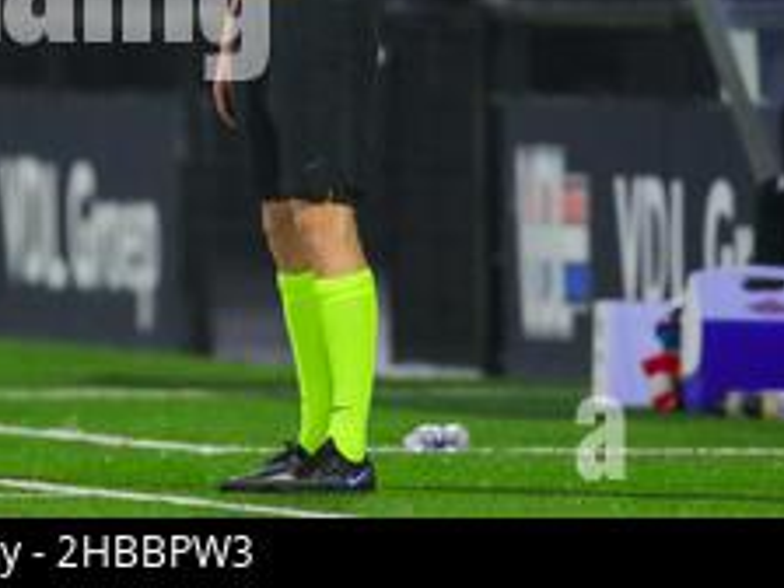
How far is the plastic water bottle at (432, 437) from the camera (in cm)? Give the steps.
Endpoints: (403, 438), (470, 437)
True size ≈ 17.6 cm
Apparent size = sqrt((470 - 403)^2 + (438 - 437)^2) = 67 px
Focal length ≈ 4770 px
Distance from the camera = focal length * true size / apparent size = 4770 * 17.6 / 67 = 1253.0 cm
